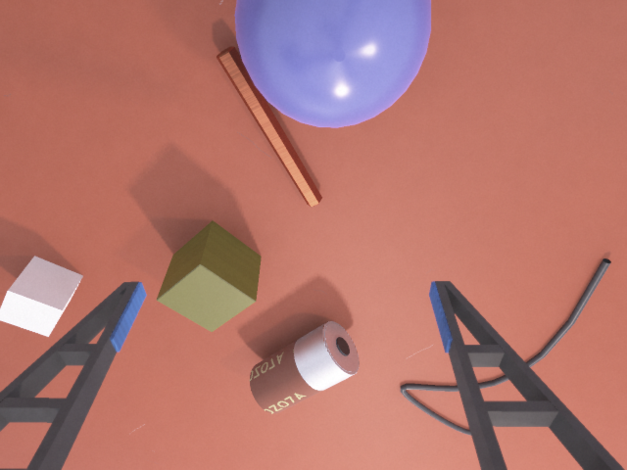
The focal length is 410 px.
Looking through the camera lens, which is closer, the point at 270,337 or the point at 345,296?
the point at 345,296

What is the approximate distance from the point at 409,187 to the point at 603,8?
9.4 centimetres

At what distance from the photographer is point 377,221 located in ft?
0.662

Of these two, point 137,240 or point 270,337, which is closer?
point 137,240

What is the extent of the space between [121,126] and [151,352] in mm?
155

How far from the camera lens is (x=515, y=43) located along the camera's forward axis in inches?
5.98

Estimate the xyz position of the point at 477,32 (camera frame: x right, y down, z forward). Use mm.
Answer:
(60, -74, 149)

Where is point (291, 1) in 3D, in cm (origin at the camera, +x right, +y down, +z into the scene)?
(-0.5, -5.5, 9.6)

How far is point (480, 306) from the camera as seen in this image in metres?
0.243

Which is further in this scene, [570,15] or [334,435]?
[334,435]

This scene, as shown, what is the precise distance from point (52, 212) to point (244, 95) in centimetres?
11.4

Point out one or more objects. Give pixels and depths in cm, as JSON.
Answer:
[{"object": "battery", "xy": [304, 368], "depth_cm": 23.0}, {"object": "cube", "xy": [39, 296], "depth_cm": 19.8}, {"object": "ball", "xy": [332, 55], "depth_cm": 9.9}, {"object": "block", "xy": [212, 278], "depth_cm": 17.9}]

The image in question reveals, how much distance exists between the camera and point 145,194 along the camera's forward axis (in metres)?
0.189

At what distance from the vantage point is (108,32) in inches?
5.77

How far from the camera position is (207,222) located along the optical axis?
0.200 meters

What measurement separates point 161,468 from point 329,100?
38.5 cm

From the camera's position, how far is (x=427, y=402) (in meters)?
0.309

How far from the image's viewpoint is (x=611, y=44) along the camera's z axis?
0.153 m
